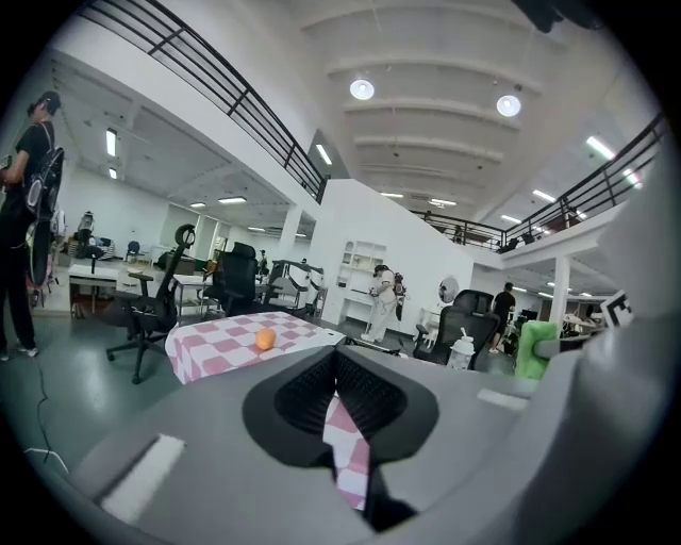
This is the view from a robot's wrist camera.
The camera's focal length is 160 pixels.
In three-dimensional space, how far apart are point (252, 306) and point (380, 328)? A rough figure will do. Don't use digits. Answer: seven feet
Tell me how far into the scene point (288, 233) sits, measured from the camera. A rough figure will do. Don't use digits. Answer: eleven feet
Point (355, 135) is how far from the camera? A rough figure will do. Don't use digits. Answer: seventeen feet
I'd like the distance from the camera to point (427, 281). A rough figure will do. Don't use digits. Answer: eleven feet
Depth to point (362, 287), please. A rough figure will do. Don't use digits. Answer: twelve feet
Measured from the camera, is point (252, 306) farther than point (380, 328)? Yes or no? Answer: no
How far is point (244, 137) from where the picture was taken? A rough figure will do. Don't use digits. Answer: six feet
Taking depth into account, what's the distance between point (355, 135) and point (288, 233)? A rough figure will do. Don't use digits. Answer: sixteen feet
